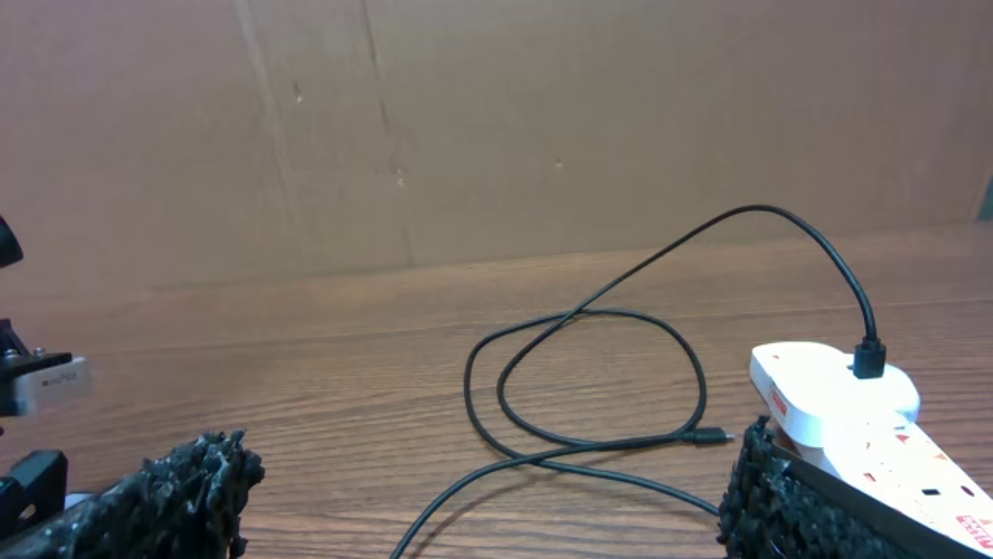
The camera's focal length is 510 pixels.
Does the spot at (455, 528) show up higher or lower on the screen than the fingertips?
In the shot, the spot at (455, 528) appears lower than the fingertips.
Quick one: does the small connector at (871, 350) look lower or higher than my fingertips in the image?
In the image, the small connector at (871, 350) appears higher than the fingertips.
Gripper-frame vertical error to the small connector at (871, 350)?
It's 7.9cm down in the gripper's frame.
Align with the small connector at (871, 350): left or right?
The answer is right.
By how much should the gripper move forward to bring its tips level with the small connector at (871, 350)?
16.2cm forward.
